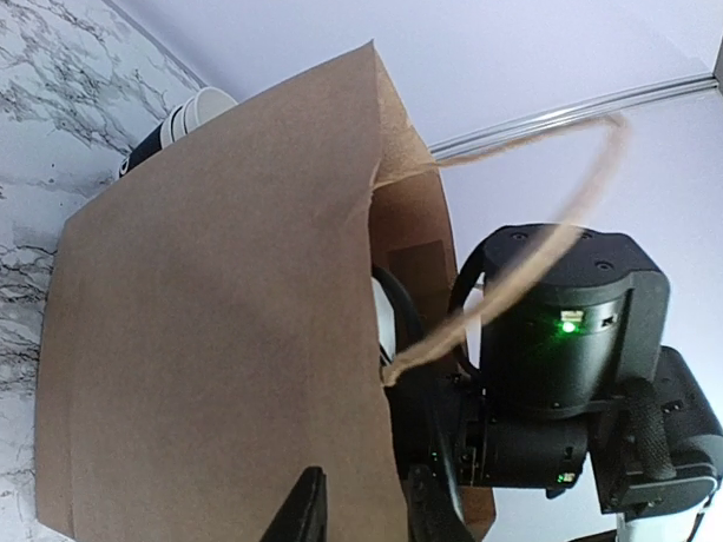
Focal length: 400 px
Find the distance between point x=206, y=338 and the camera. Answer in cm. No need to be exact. 16 cm
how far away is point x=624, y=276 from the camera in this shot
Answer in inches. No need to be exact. 4 in
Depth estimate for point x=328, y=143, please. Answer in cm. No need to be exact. 15 cm
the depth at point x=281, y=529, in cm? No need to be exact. 6 cm
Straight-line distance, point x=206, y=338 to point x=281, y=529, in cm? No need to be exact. 11 cm
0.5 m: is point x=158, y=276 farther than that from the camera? no
